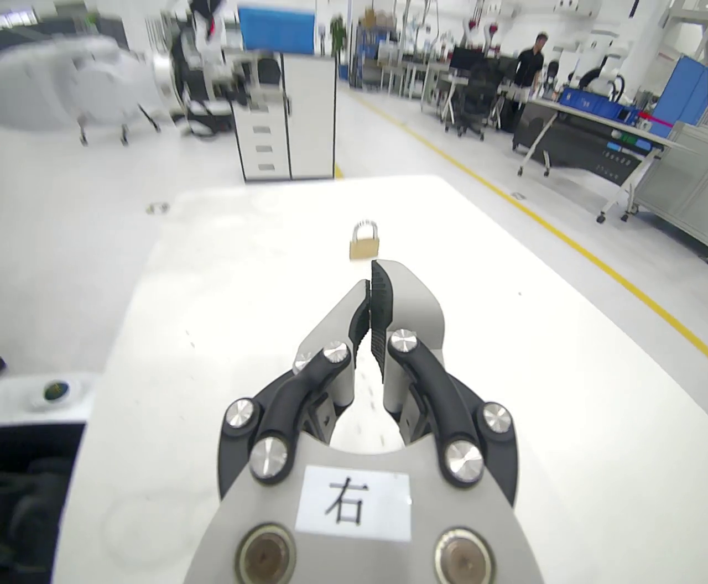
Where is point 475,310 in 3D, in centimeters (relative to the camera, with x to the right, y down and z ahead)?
(14.8, 3.6, 32.6)

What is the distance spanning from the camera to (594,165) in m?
2.204

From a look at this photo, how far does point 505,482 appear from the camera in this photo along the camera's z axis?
5.7cm

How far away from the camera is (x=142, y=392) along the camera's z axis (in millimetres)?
235

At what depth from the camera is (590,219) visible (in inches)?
81.47

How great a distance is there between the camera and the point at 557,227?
1951mm

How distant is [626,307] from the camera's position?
4.369ft

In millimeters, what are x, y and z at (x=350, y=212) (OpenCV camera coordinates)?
(-9, -132, 508)

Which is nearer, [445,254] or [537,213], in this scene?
[445,254]

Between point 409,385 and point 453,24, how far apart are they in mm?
6636

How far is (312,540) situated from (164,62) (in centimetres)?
50.6

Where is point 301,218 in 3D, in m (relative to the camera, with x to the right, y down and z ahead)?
(-0.098, -0.115, 0.482)

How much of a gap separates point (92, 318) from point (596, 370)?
1749 mm

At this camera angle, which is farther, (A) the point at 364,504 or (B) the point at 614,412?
(B) the point at 614,412

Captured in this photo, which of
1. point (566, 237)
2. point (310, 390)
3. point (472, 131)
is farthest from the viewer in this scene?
point (472, 131)

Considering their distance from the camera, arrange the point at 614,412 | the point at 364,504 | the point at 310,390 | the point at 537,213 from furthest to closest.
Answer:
1. the point at 537,213
2. the point at 614,412
3. the point at 310,390
4. the point at 364,504

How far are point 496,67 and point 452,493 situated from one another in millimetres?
4866

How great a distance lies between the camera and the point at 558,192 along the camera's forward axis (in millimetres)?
2464

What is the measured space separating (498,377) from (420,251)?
216 mm

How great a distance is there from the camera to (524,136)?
320.1 centimetres

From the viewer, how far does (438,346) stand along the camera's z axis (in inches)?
3.85

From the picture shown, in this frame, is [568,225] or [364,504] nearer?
[364,504]

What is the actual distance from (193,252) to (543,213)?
2514mm
